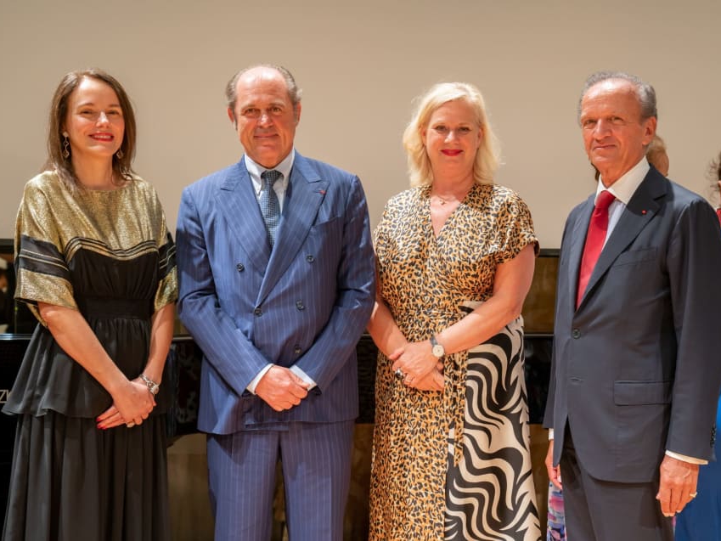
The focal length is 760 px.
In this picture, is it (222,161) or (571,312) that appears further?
(222,161)

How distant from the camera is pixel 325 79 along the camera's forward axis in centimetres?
418

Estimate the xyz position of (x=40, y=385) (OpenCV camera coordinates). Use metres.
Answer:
(-1.01, 0.36, 2.38)

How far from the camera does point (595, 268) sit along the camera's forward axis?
2175mm

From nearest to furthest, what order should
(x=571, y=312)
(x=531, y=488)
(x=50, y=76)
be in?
1. (x=571, y=312)
2. (x=531, y=488)
3. (x=50, y=76)

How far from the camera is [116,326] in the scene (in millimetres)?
2481

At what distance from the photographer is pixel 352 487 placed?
368cm

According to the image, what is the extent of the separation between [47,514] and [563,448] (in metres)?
1.59

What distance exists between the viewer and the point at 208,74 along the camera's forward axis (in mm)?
4061

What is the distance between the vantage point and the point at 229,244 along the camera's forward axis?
260 centimetres

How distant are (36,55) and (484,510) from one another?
3.13 metres

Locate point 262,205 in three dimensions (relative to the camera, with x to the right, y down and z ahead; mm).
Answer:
(-345, -228, 2671)

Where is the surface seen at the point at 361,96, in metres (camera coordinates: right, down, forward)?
(0.00, -0.97, 4.21)

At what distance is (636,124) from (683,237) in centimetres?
39

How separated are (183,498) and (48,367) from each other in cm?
156

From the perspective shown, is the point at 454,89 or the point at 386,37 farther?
the point at 386,37

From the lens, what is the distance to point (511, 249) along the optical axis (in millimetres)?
2696

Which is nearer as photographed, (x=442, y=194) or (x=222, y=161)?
(x=442, y=194)

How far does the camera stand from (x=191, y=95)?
4.07 metres

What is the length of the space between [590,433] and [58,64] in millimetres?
3239

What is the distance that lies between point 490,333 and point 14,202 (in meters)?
2.64

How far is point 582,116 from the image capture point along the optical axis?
7.55 feet

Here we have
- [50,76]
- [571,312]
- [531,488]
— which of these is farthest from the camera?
[50,76]
